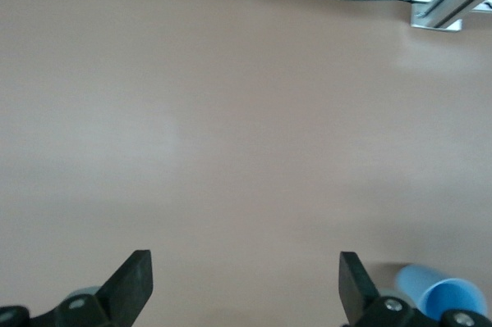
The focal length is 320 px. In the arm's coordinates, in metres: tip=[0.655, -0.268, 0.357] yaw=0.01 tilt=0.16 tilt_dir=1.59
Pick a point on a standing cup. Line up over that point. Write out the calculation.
Standing cup: pixel (439, 293)
Going straight down, the gripper lands at: (260, 205)
Error right in the picture ~ 0.253 m
Error up in the picture ~ -0.126 m
Picture right, in the arm's axes = (cos(yaw), sin(yaw)) = (cos(0.01), sin(0.01)) = (1.000, 0.010)
Picture up, in the arm's axes = (-sin(yaw), cos(yaw)) = (-0.010, 1.000)
Move = error right * picture right + error up * picture up = 0.253 * (1.000, 0.010) + (-0.126) * (-0.010, 1.000) = (0.254, -0.123) m
Goal = tip + move = (0.655, -0.268) + (0.254, -0.123) = (0.909, -0.391) m
Length of the move = sqrt(0.254**2 + (-0.123)**2) = 0.282 m
Already lined up (within 0.02 m)? 0.282 >= 0.02, so no
